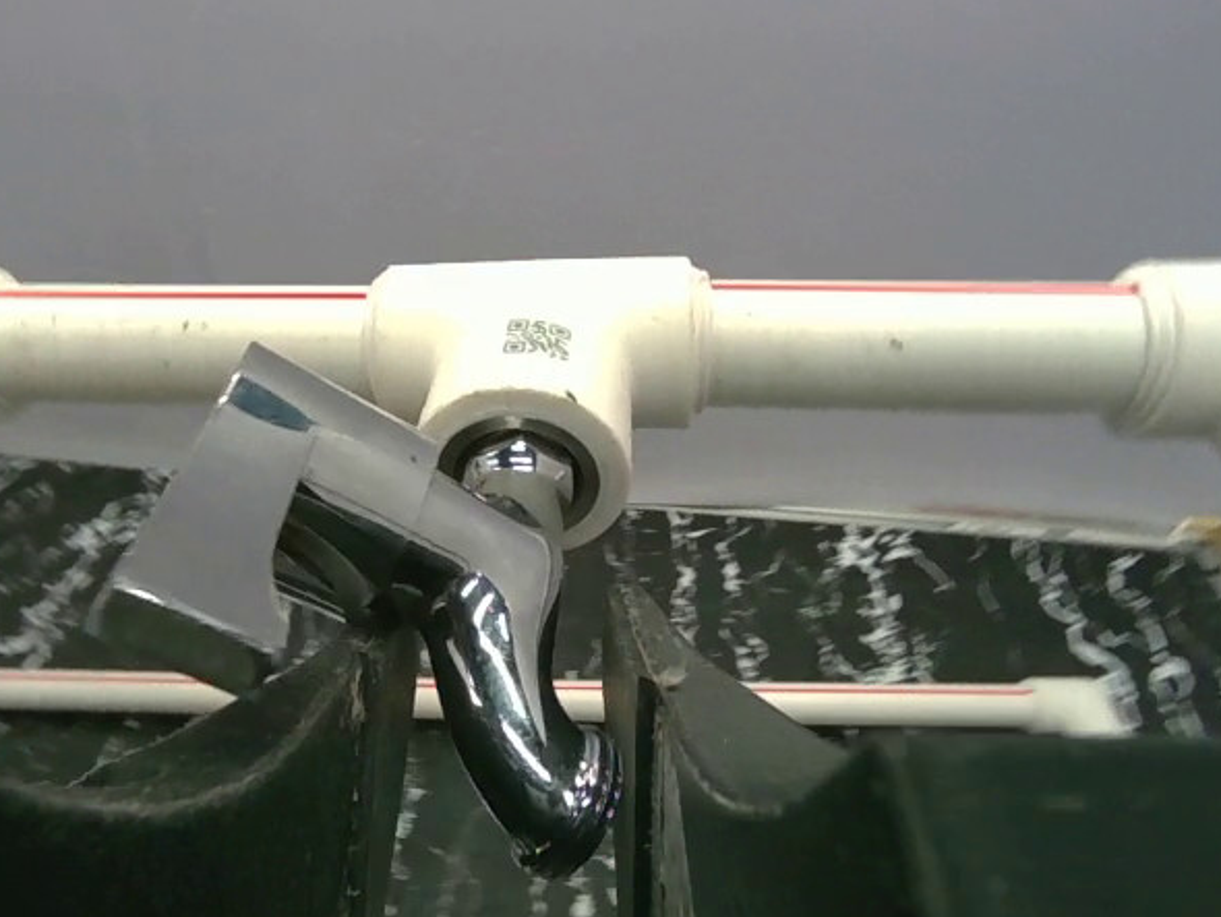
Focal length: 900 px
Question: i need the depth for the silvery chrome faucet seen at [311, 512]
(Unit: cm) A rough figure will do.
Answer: ~11 cm

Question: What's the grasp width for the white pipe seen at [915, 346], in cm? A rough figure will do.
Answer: ~2 cm

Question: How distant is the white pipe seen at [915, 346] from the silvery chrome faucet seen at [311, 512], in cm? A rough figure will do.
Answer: ~11 cm

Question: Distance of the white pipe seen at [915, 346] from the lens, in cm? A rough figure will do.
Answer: ~16 cm

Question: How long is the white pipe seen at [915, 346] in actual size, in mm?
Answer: ~77 mm

